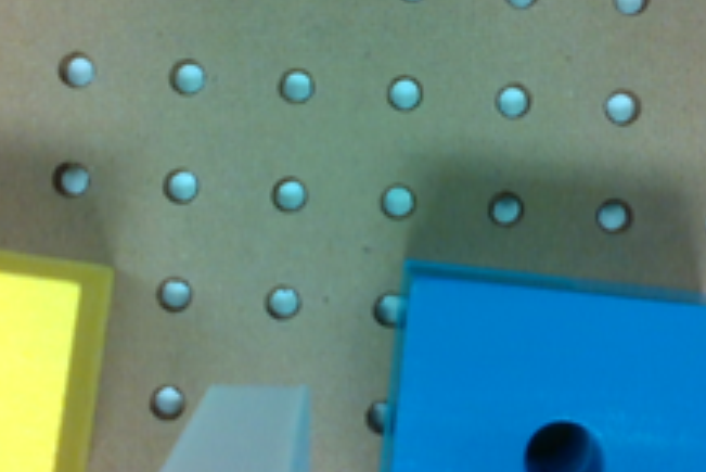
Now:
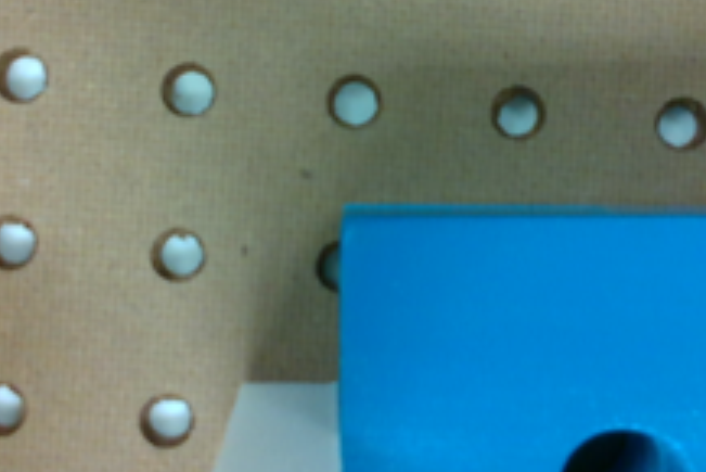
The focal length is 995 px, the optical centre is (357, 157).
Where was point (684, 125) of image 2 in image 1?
[616, 214]
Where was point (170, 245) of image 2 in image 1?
[277, 296]
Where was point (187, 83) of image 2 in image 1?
[288, 189]
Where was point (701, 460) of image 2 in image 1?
[611, 436]
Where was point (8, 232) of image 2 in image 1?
[172, 287]
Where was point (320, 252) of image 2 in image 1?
[375, 301]
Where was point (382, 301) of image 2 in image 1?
[420, 341]
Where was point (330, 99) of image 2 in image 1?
[382, 199]
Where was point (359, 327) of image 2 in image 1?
[406, 356]
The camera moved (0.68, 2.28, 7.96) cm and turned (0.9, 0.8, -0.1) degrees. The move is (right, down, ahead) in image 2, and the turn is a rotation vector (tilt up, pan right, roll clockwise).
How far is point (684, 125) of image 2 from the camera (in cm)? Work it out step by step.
In image 1: (616, 214)
Lens distortion: small
Corrected for the turn = (616, 214) rotated by (-0.9, -0.8, 0.1) degrees = (601, 230)
Shift in y = 230 - 125 = 105 px
Pixels from centre = 230 - 157 = 73 px
Depth = (focal length * move down - pixels from centre * move ahead) / shift = (995 * 2.28 - 73 * 7.96) / 105 = (2268.6 - 581.08) / 105 = 1687.52 / 105 = 16.1 cm
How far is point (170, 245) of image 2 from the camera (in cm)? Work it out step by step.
In image 1: (277, 296)
Lens distortion: small
Corrected for the turn = (277, 296) rotated by (-0.9, -0.8, 0.1) degrees = (263, 312)
Shift in x = 263 - 170 = 93 px
Pixels from centre = 263 - 357 = -94 px
Depth = (focal length * move right - pixels from centre * move ahead) / shift = (995 * 0.68 - (-94) * 7.96) / 93 = (676.6 - (-748.24)) / 93 = 1424.84 / 93 = 15.3 cm
